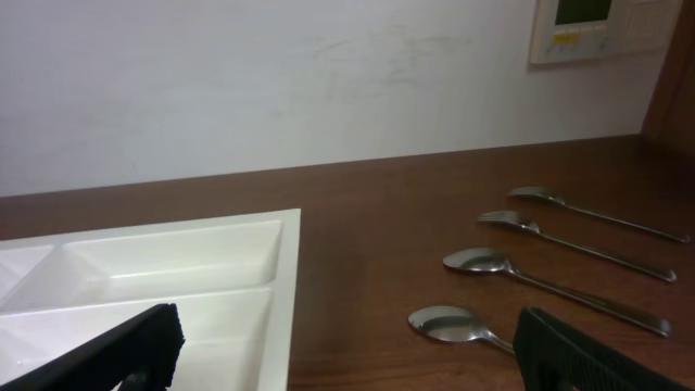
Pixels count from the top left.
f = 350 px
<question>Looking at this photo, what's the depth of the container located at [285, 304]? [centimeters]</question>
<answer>26.8</answer>
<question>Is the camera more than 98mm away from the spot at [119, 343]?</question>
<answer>Nope.</answer>
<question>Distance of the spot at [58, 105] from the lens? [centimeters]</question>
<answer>55.1</answer>
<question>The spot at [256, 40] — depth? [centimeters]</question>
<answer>52.9</answer>
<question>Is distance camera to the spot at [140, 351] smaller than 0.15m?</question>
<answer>Yep.</answer>
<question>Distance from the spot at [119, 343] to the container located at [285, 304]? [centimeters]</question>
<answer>20.4</answer>
